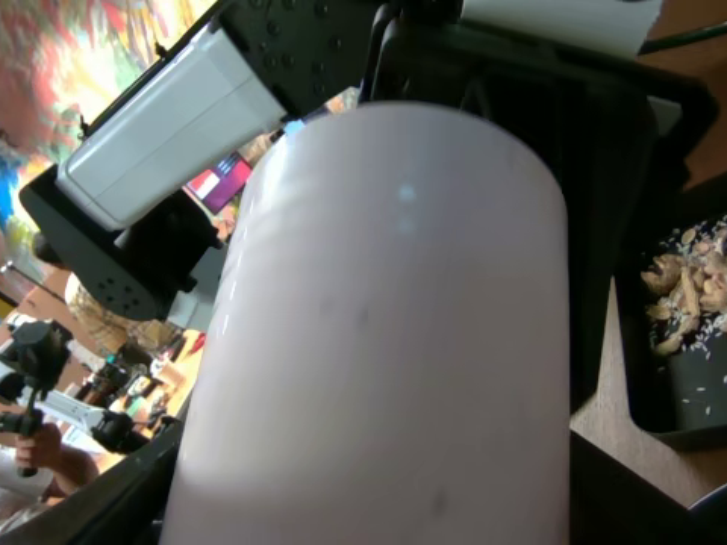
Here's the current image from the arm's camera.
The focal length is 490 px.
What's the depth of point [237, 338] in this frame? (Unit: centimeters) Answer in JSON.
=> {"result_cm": 7.8}
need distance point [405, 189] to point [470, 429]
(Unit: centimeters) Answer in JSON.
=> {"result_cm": 3.9}
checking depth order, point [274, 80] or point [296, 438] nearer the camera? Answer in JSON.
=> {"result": "point [296, 438]"}
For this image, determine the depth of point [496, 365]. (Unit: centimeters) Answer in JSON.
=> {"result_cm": 7.0}
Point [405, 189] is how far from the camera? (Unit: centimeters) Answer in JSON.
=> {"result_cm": 8.1}
